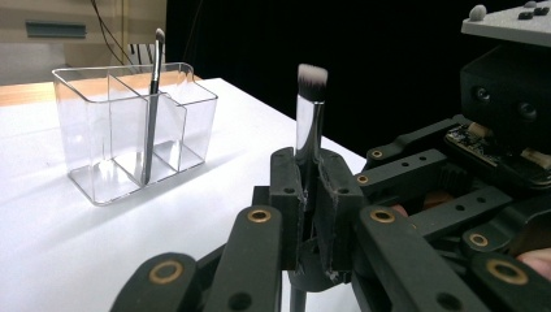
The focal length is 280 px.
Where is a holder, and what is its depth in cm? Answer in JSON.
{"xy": [104, 137], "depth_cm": 21.2}
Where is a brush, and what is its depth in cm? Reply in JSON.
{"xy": [159, 34], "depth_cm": 27.5}
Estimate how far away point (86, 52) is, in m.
1.55
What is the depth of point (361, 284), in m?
0.07
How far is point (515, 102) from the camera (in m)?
0.12
